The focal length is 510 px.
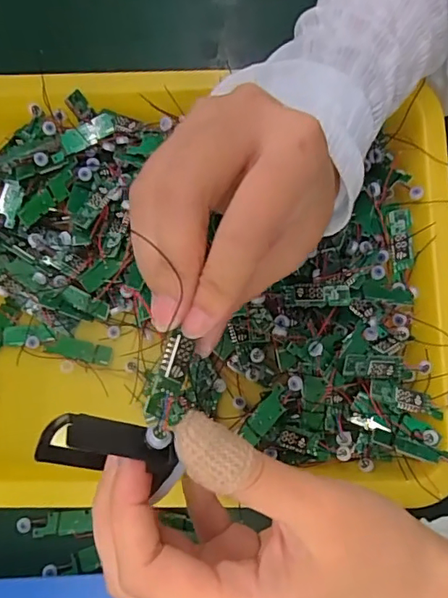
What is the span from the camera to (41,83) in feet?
1.088

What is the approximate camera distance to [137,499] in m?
0.151

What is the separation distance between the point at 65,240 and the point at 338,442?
202mm

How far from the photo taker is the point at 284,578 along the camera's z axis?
5.78 inches

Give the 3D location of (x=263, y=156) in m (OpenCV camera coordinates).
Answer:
(0.012, -0.043, 0.160)

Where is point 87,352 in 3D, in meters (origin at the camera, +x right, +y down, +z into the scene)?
(-0.084, 0.034, 0.311)

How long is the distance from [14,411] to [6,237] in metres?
0.108

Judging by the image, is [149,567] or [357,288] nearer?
[149,567]

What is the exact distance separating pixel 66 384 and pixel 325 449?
0.160 metres

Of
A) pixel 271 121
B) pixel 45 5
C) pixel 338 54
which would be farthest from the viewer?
pixel 45 5

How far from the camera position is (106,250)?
30.6 centimetres

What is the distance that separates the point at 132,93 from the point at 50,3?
143 mm

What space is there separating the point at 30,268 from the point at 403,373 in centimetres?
23.1

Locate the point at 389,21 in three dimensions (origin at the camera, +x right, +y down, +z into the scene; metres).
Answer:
(0.084, -0.139, 0.270)

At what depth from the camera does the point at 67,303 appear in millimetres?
313

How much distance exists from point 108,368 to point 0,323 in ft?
0.247

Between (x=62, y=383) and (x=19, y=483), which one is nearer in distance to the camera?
(x=19, y=483)

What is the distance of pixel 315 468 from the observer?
10.97 inches

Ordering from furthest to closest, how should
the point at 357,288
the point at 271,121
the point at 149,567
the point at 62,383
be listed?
the point at 62,383 → the point at 357,288 → the point at 271,121 → the point at 149,567

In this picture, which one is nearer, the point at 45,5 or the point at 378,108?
the point at 378,108

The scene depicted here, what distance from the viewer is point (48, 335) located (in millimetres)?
317

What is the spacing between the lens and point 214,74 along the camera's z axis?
0.327 metres

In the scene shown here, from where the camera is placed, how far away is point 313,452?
27.8 centimetres
